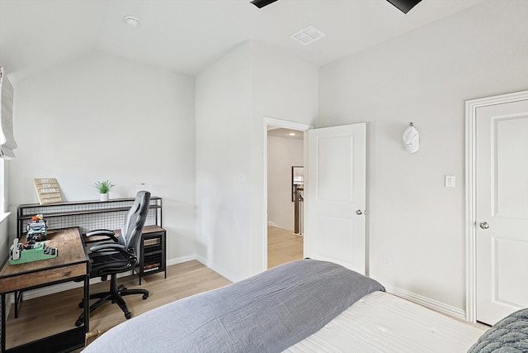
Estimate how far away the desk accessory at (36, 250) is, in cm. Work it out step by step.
Edge pixels: (9, 252), (57, 252)
True size ≈ 36.3 cm
Size in the image = 57 - 9 = 48 px
Focal length ≈ 260 px
Depth = focal length × true size / size in the image = 260 × 36.3 / 48 = 196.6 cm
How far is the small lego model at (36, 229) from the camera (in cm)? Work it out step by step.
Edge pixels: (36, 214), (36, 241)
True size ≈ 25.6 cm
Size in the image = 241 - 214 = 27 px
Depth = focal length × true size / size in the image = 260 × 25.6 / 27 = 246.5 cm
